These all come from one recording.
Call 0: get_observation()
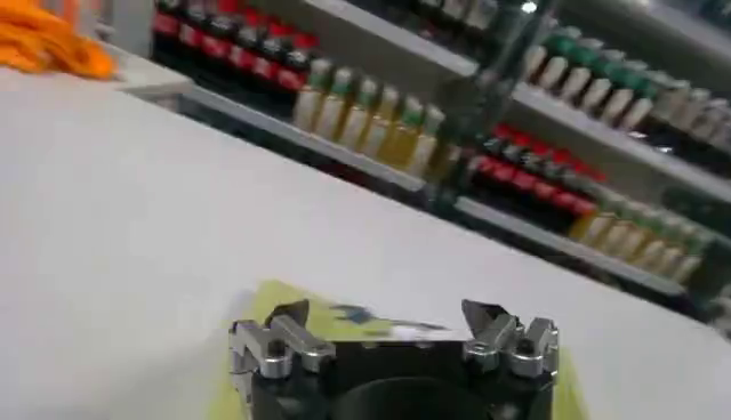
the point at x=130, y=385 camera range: 18.9 cm
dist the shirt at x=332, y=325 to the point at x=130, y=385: 12.7 cm
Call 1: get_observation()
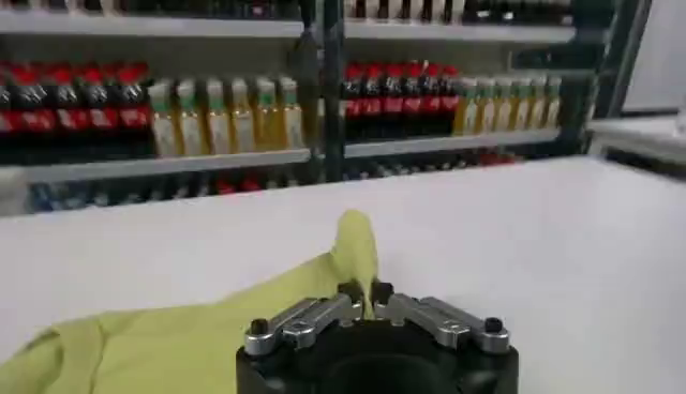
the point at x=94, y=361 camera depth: 25.7 cm
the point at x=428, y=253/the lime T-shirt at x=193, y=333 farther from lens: The point at x=428, y=253
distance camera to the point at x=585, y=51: 124.1 cm
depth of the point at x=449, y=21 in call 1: 114.4 cm
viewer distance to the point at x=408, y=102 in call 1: 116.1 cm
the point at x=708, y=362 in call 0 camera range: 57.7 cm
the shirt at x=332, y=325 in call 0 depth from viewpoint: 27.3 cm
